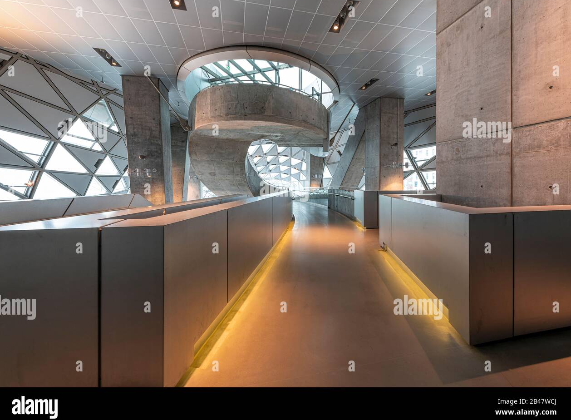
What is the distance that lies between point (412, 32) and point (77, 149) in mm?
19904

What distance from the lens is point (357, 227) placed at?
10.8 m

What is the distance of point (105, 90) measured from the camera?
570 inches

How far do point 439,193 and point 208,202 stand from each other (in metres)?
5.76

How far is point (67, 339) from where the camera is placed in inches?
71.2

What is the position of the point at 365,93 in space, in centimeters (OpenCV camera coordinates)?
(504, -731, 1452)

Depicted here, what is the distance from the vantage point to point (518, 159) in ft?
14.5

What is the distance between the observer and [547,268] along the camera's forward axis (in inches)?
107

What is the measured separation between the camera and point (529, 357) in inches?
93.7

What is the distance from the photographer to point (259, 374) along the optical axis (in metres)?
2.23

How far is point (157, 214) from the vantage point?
2.87m

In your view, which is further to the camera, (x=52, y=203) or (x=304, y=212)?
(x=304, y=212)

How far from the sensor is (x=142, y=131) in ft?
40.1

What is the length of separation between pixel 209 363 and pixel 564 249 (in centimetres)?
428

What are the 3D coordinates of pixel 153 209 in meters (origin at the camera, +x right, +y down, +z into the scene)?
(-1.79, -0.01, 3.11)

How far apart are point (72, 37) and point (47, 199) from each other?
9.11 metres

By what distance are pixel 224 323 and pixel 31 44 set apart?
14.2m

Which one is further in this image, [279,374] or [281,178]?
[281,178]

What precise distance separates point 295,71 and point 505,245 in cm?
1300

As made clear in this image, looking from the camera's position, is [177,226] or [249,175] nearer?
[177,226]

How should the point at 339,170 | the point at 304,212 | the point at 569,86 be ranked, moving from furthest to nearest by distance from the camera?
the point at 339,170, the point at 304,212, the point at 569,86

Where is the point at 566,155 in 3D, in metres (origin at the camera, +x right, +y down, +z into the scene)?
(4.59, -0.89, 3.79)

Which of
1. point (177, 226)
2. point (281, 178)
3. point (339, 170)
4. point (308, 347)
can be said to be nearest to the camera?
point (177, 226)
